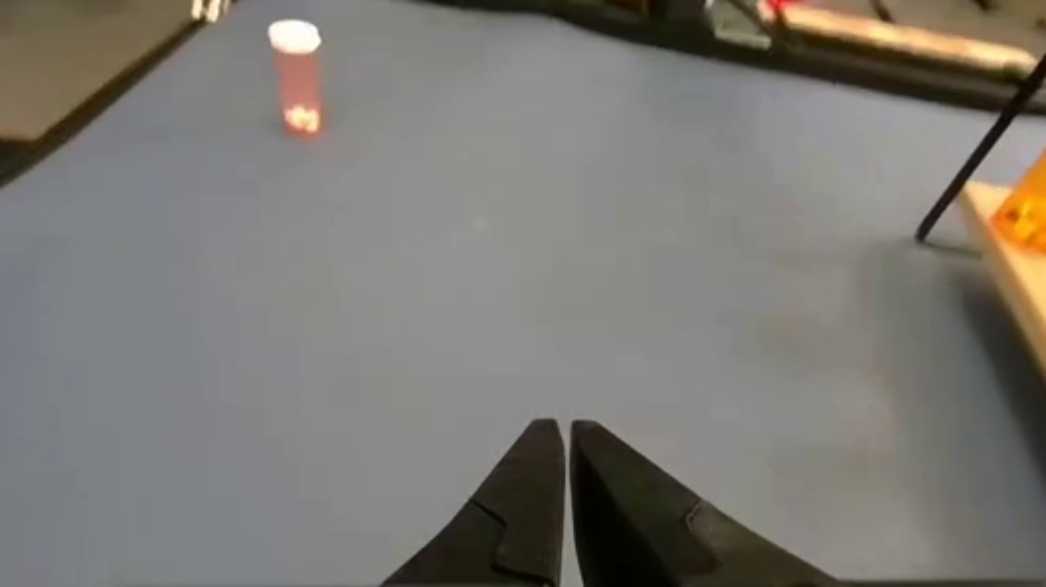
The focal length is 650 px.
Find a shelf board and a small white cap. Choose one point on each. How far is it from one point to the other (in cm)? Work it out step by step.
Shelf board: at (1041, 293), depth ≈ 31.5 cm
Small white cap: at (293, 34), depth ≈ 36.3 cm
Offset in the image plane ≈ 41.4 cm
Depth offset = 36.3 - 31.5 = 4.8 cm
Straight-line distance = √(offset in the image plane² + depth offset²) = √(41.4² + 4.8²) = 41.7 cm
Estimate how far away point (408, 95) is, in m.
0.450
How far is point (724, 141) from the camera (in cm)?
46.5
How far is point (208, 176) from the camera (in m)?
0.360
